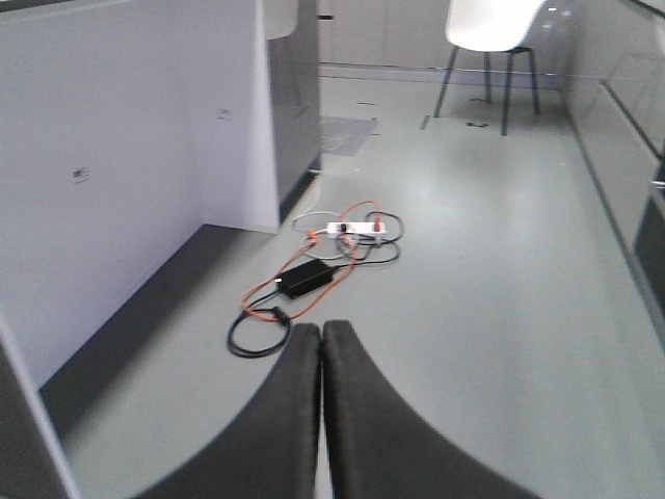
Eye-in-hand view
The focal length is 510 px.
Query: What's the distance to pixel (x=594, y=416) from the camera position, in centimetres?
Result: 121.8 cm
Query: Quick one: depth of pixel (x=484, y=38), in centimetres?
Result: 289.9 cm
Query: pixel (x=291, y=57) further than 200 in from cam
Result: no
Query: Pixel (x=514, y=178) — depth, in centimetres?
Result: 238.4 cm
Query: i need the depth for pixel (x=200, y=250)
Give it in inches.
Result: 72.9 in
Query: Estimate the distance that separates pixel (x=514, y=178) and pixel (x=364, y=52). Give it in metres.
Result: 1.947 m
